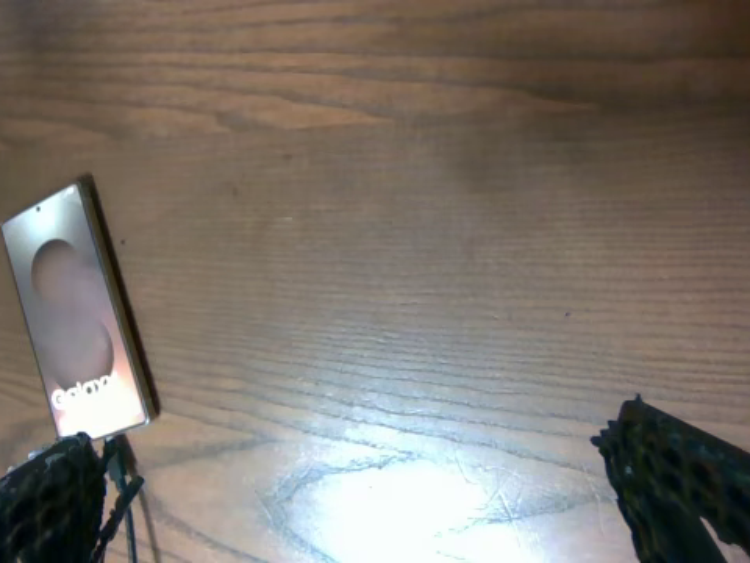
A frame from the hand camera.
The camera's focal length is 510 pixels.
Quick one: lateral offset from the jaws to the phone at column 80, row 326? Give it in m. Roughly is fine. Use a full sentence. Compared with the fingertips, the phone at column 80, row 326 sits off to the side by 0.17 meters left.
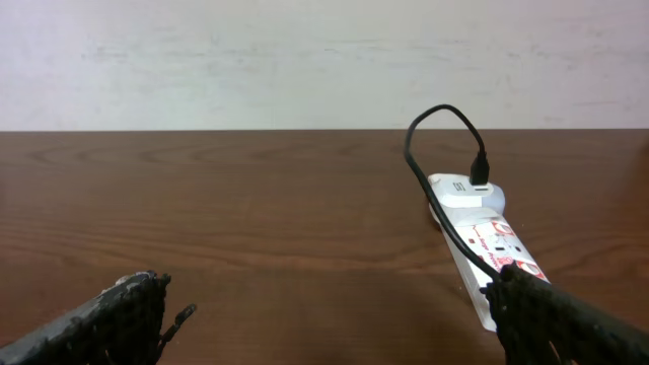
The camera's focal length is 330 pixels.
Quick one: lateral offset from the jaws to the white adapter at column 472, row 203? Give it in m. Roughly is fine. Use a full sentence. Compared with the fingertips, the white adapter at column 472, row 203 sits off to the side by 0.15 meters right.
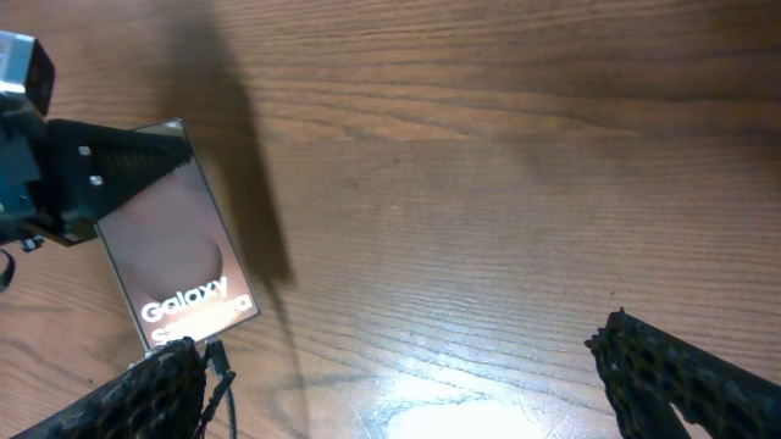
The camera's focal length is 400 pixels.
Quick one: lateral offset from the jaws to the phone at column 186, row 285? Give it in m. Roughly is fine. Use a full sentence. Compared with the fingertips, the phone at column 186, row 285 sits off to the side by 0.14 meters left.
